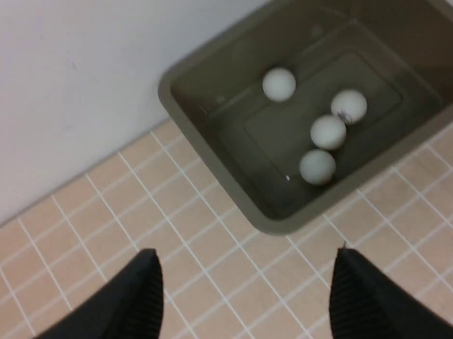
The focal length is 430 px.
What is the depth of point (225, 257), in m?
0.484
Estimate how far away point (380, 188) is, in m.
0.487
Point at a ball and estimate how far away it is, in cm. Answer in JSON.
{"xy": [279, 80], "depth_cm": 51.1}
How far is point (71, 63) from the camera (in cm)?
39.2
